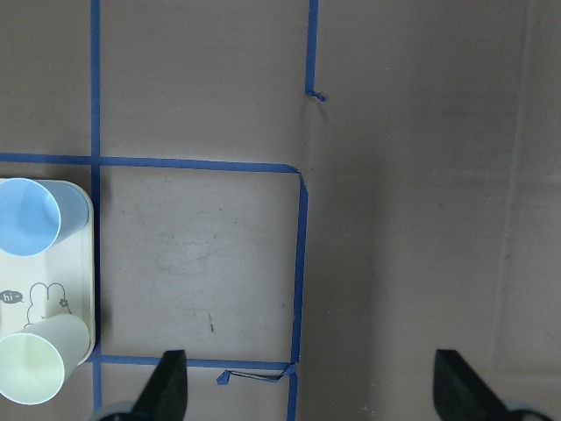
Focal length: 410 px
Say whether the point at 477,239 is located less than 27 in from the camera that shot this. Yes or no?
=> Yes
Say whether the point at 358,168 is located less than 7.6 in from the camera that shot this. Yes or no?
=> No
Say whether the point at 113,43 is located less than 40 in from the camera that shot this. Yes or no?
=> Yes
